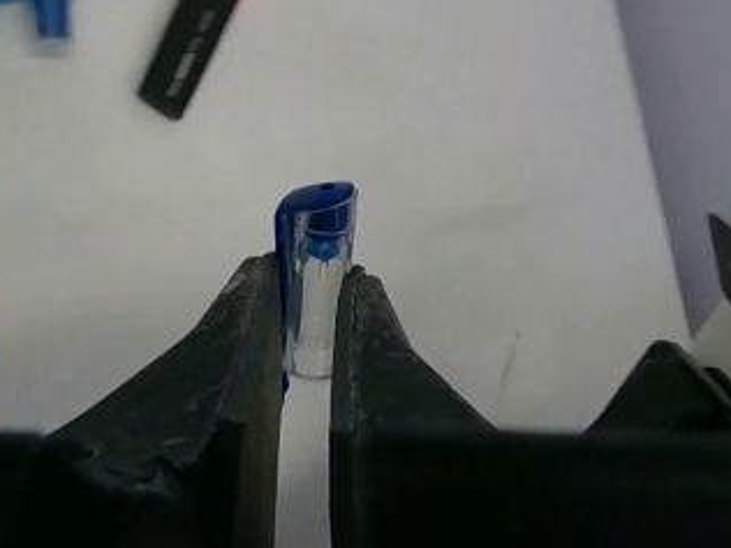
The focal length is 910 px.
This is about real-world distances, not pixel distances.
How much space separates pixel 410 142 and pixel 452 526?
49.4cm

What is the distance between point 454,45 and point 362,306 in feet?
1.522

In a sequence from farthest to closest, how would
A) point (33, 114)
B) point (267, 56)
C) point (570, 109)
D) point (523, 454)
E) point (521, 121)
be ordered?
1. point (570, 109)
2. point (521, 121)
3. point (267, 56)
4. point (33, 114)
5. point (523, 454)

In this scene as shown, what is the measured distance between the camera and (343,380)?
9.7cm

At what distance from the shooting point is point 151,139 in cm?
39.9

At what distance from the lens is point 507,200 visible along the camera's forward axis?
0.578 meters

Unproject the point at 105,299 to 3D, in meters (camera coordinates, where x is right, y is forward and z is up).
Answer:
(-0.108, 0.377, -0.010)

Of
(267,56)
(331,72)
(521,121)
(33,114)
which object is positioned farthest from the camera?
(521,121)

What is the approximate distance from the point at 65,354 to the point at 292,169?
0.491 ft

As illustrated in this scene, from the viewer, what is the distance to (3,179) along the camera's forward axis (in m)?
0.351

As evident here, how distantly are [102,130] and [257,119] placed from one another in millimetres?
85

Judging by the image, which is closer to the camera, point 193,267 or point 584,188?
point 193,267

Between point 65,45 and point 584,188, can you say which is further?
point 584,188

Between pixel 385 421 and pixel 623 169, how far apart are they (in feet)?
2.081

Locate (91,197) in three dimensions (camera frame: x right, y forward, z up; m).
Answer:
(-0.115, 0.376, 0.032)

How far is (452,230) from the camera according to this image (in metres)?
0.537

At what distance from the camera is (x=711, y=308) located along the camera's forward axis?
2.435 feet

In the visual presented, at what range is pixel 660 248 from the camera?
0.708m

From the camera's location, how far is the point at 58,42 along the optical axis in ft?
1.218

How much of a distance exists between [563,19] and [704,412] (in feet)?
1.527

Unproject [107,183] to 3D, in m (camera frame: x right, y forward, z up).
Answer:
(-0.110, 0.382, 0.039)

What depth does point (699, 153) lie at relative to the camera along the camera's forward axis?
72.3 centimetres
